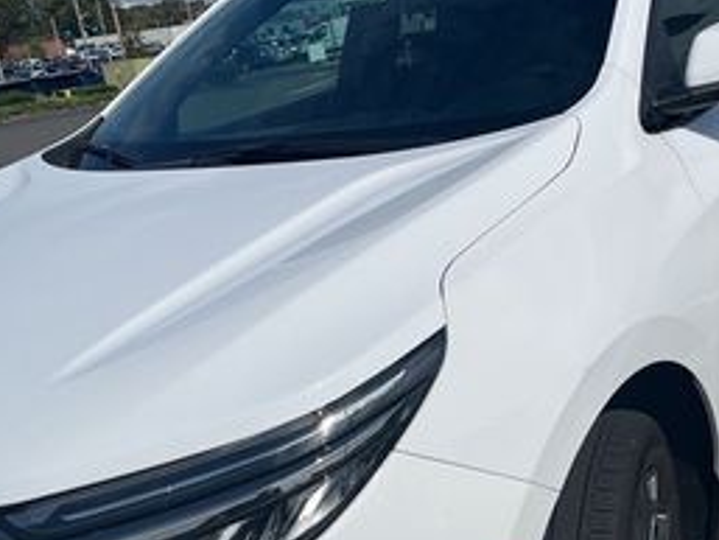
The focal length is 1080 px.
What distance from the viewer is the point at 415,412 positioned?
1.38 meters

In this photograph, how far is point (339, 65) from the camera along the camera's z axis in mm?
2699

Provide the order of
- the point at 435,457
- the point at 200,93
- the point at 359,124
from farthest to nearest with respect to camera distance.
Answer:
the point at 200,93, the point at 359,124, the point at 435,457

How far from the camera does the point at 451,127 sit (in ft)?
7.16

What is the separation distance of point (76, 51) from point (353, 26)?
57.0 metres

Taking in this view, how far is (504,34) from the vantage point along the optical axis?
2.41 meters

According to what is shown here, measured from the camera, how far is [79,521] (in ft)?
4.19

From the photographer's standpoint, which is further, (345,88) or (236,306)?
(345,88)

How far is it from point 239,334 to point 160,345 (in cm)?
11

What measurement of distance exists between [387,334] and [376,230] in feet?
0.96

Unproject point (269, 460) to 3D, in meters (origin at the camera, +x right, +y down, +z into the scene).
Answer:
(-0.11, 0.23, 1.30)

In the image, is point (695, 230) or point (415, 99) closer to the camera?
point (695, 230)

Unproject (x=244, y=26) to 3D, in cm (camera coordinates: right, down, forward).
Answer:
(-31, -66, 300)

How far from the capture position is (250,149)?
7.77 feet

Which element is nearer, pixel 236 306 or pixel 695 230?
pixel 236 306

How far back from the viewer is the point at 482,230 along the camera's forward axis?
1.64m

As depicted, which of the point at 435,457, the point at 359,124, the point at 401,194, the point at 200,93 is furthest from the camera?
the point at 200,93

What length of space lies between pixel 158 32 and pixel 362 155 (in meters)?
63.1

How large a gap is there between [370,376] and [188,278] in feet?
1.42

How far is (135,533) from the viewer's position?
1.26 metres

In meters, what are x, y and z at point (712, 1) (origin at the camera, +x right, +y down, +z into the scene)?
(0.88, -0.67, 2.65)

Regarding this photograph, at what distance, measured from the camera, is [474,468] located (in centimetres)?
141

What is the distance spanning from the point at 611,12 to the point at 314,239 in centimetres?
94
